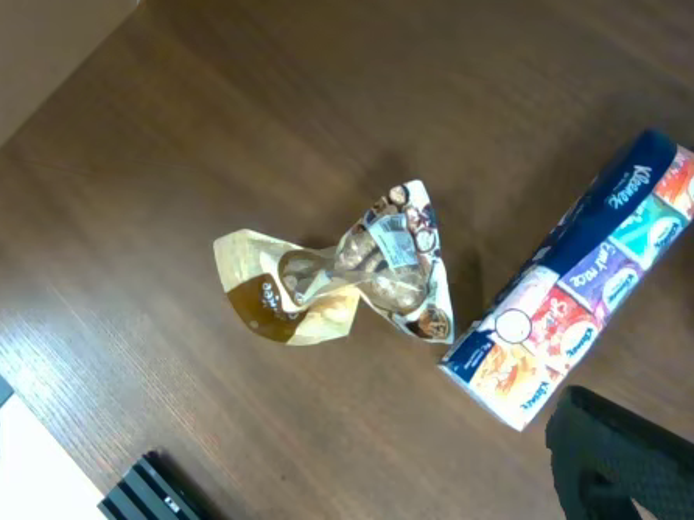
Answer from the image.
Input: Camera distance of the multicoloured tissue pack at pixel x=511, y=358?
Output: Roughly 39.7 centimeters.
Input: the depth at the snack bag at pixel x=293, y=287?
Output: Roughly 44.2 centimeters.
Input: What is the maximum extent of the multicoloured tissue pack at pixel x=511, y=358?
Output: Roughly 26.6 centimeters.
